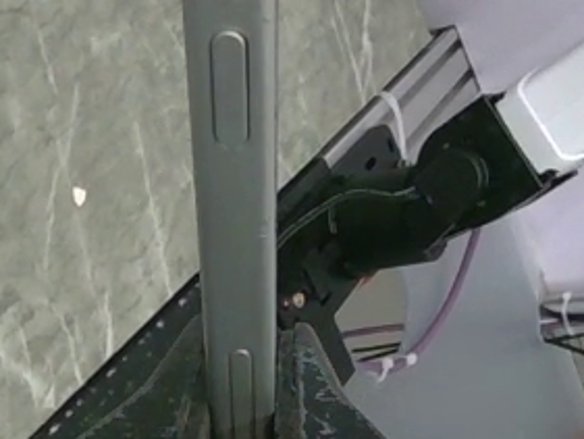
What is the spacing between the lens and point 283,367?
11.4 cm

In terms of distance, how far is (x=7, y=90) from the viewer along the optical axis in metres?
0.409

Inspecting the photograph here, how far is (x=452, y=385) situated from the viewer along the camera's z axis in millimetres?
700

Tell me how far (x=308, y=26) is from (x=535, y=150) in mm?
204

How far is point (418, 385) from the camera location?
25.98 inches

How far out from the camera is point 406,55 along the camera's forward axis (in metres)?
0.733

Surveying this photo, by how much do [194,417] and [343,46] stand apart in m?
0.576

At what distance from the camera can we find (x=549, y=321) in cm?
86.9

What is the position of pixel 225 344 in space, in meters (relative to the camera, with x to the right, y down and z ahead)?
(-0.007, 0.014, 0.098)

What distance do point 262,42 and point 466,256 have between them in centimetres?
67.2

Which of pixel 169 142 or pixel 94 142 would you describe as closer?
pixel 94 142

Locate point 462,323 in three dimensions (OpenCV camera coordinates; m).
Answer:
(0.139, 0.085, 0.729)

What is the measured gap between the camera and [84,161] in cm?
43.8

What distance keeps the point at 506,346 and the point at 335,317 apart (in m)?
0.268

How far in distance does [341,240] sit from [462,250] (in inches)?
8.17

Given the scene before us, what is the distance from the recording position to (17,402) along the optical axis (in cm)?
38.7

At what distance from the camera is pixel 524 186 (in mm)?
491

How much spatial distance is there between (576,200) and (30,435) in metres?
0.594

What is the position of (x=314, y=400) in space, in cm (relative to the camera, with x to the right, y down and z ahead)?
(0.3, 2.1, 10.3)
